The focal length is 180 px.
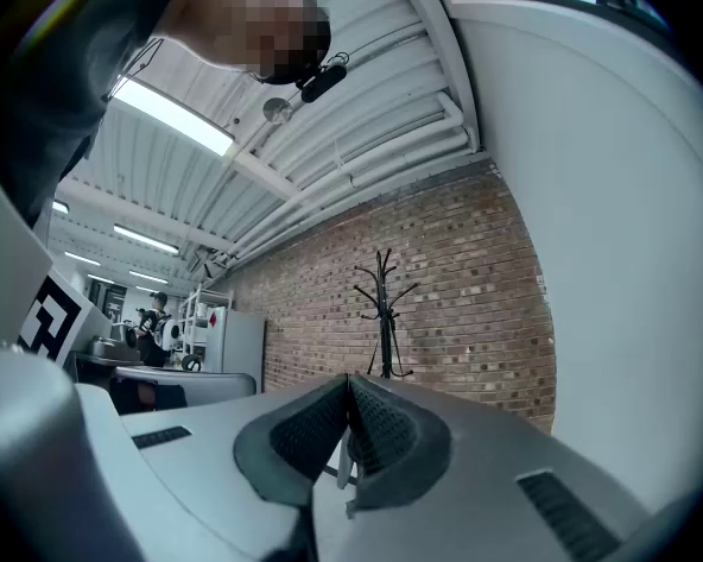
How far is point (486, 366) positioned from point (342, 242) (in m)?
1.510

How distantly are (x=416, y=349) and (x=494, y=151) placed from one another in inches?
62.42

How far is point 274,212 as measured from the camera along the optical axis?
1.786 metres

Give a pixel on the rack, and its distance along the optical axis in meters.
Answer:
[382,305], 0.990 meters

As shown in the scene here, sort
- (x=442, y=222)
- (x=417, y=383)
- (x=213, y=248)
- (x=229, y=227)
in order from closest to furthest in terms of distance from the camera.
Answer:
1. (x=417, y=383)
2. (x=442, y=222)
3. (x=229, y=227)
4. (x=213, y=248)

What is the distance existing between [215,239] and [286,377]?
2756 mm

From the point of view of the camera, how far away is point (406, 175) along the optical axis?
1.348m

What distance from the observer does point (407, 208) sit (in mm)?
1412

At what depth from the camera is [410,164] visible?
1252 mm

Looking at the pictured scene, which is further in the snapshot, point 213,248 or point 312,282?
point 213,248

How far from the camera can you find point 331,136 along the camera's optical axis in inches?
53.38

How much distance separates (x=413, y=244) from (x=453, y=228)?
306 mm

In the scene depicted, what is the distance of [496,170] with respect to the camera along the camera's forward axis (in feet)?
3.414

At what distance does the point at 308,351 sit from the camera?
63.48 inches

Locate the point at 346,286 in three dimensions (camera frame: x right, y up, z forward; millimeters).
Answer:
(-46, -52, 1558)

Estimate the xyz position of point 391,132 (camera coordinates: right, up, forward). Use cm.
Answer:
(35.6, 131.6, 131.2)

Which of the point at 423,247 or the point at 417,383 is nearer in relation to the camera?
the point at 417,383

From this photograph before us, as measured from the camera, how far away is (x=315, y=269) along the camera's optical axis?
6.068 feet

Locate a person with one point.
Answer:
[154, 317]
